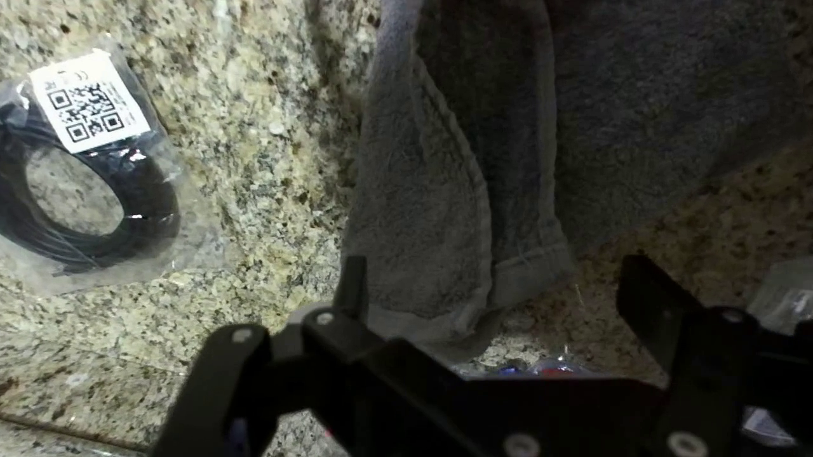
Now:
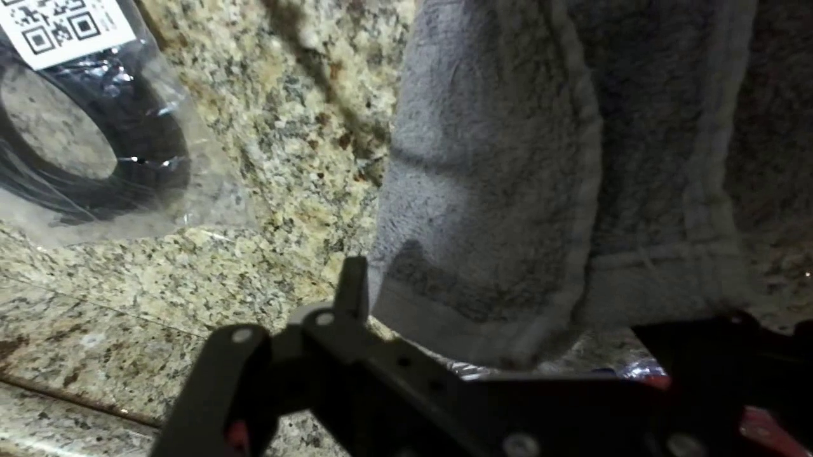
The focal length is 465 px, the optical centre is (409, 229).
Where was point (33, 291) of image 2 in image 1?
[20, 339]
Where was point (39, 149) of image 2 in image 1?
[50, 212]
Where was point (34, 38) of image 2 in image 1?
[74, 131]
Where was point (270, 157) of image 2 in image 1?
[245, 212]
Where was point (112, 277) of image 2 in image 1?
[98, 321]
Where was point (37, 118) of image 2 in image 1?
[53, 188]
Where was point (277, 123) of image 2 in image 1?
[251, 186]
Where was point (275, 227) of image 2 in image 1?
[247, 268]
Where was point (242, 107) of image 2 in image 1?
[225, 175]
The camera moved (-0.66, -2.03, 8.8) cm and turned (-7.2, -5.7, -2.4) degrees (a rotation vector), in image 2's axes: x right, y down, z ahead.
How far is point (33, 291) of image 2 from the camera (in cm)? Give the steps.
Match in image 1: (20, 339)
Lens distortion: small
Without the rotation = (20, 339) rotated by (7.2, 5.7, 2.4) degrees = (96, 259)
Shift in x = 96 − 33 = 63 px
Pixels from centre = 96 − 409 = -313 px
Depth = (focal length × move right − pixels from centre × move ahead) ÷ shift = (465 × (-0.66) − (-313) × 8.8) ÷ 63 = (-306.9 − (-2754.4)) ÷ 63 = 2447.5 ÷ 63 = 38.8 cm
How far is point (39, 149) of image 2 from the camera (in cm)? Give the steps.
Match in image 1: (50, 212)
Lens distortion: small
Without the rotation = (50, 212) rotated by (7.2, 5.7, 2.4) degrees = (117, 143)
Shift in x = 117 − 39 = 78 px
Pixels from centre = 117 − 409 = -292 px
Depth = (focal length × move right − pixels from centre × move ahead) ÷ shift = (465 × (-0.66) − (-292) × 8.8) ÷ 78 = (-306.9 − (-2569.6)) ÷ 78 = 2262.7 ÷ 78 = 29.0 cm
